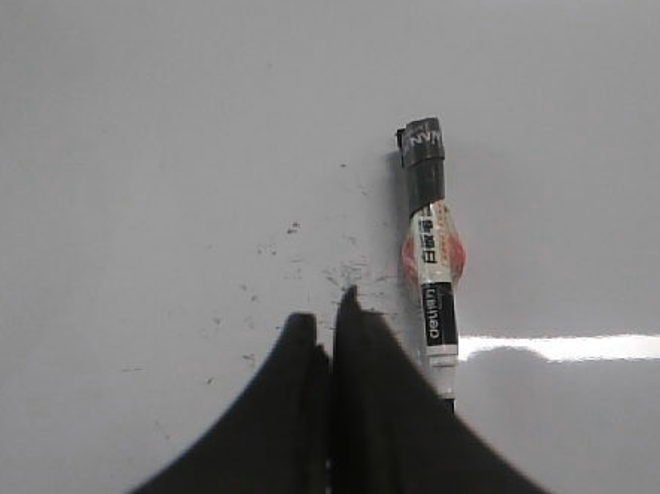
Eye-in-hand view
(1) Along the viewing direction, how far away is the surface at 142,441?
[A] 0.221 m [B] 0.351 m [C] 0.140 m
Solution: [B] 0.351 m
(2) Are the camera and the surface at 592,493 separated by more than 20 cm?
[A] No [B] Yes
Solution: [B] Yes
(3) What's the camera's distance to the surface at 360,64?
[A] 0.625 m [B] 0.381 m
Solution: [B] 0.381 m
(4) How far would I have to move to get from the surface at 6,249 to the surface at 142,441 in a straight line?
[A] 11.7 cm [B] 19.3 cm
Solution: [A] 11.7 cm
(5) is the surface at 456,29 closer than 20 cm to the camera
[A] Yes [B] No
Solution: [B] No
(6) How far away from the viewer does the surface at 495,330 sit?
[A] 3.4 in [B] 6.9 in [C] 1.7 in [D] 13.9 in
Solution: [D] 13.9 in
